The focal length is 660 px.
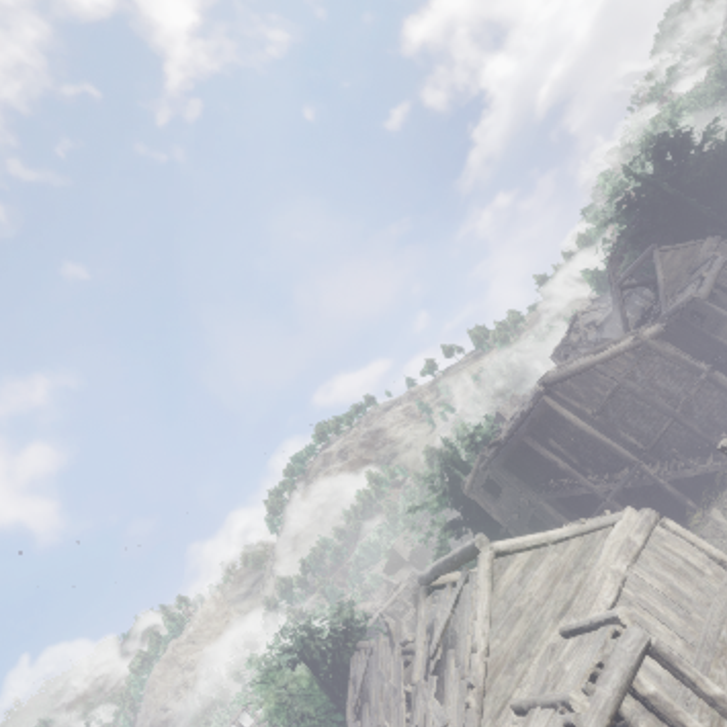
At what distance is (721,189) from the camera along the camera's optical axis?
4887 cm

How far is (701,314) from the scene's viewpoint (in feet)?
135

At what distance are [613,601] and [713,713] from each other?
3024mm

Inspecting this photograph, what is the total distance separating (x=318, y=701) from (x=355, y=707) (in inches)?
333

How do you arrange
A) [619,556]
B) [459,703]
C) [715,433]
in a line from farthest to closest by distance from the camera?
[715,433] → [619,556] → [459,703]

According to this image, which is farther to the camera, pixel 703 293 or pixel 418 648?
pixel 703 293

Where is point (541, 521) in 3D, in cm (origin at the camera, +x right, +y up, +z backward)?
(999, -860, -3868)

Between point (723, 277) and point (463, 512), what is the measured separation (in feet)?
74.8

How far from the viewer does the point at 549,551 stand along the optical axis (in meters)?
18.6

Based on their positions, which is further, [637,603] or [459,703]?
[637,603]

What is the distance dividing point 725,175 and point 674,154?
3.89 m

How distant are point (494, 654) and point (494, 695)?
86 cm

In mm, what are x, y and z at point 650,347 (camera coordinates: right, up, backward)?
(14275, 1040, -33505)

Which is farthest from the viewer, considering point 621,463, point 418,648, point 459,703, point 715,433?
point 621,463

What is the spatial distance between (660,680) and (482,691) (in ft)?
15.0

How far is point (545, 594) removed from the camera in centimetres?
1798

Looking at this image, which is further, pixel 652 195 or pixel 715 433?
pixel 652 195

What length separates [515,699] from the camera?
16.3 meters

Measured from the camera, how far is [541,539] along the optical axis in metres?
18.6

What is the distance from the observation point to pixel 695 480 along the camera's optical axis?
33357 millimetres

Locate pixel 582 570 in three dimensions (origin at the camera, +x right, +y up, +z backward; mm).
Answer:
(5858, -5410, -18642)

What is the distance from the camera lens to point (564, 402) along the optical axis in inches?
1408

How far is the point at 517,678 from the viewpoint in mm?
16705
